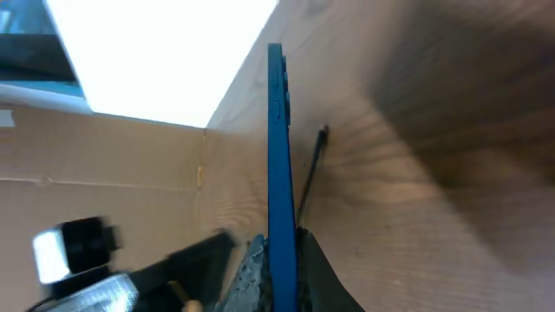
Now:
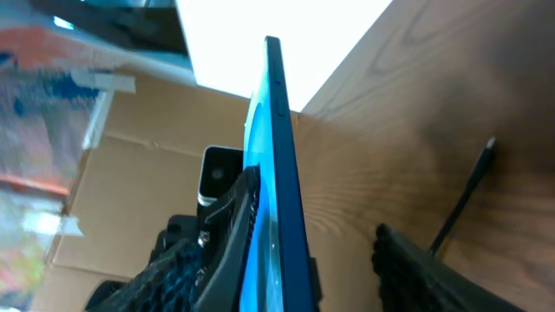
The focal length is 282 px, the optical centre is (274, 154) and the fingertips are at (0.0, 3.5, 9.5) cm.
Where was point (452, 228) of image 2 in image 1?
[312, 189]
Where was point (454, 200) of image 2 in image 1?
[310, 170]
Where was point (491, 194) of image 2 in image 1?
[326, 159]
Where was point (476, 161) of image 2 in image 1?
[316, 140]
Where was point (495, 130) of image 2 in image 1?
[324, 118]
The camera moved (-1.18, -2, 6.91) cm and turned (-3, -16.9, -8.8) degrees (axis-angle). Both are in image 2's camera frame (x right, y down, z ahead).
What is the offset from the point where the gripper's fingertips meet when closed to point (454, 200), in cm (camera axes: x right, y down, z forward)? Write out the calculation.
Same point in image 1: (310, 170)
Lens distortion: small
Without the rotation = (310, 170) rotated by (3, 16.9, 8.8) degrees = (398, 168)
Parallax in x = 398 - 454 = -56 px
Pixels from centre = 398 - 274 = 124 px
Depth = (focal length * move right - pixels from centre * move ahead) / parallax = (282 * (-1.18) - 124 * 6.91) / (-56) = (-332.76 - 856.84) / (-56) = -1189.6 / (-56) = 21.2 cm
Right of the camera: about 13.7 cm
Down from the camera: about 3.5 cm
Offset = (right, down, depth) - fingertips = (13.7, 3.5, 21.2) - (0.0, 3.5, 9.5) = (13.7, 0.0, 11.7) cm
Between the fingers? no
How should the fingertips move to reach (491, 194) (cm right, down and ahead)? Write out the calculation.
Same point in image 1: (326, 159)
Lens distortion: small
Without the rotation = (326, 159) rotated by (3, 16.9, 8.8) degrees = (419, 160)
Parallax in x = 419 - 491 = -72 px
Pixels from centre = 419 - 274 = 145 px
Depth = (focal length * move right - pixels from centre * move ahead) / parallax = (282 * (-1.18) - 145 * 6.91) / (-72) = (-332.76 - 1001.95) / (-72) = -1334.71 / (-72) = 18.5 cm
Right of the camera: about 14.4 cm
Down from the camera: about 2.6 cm
Offset = (right, down, depth) - fingertips = (14.4, 2.6, 18.5) - (0.0, 3.5, 9.5) = (14.4, -0.9, 9.0) cm
Between the fingers? no
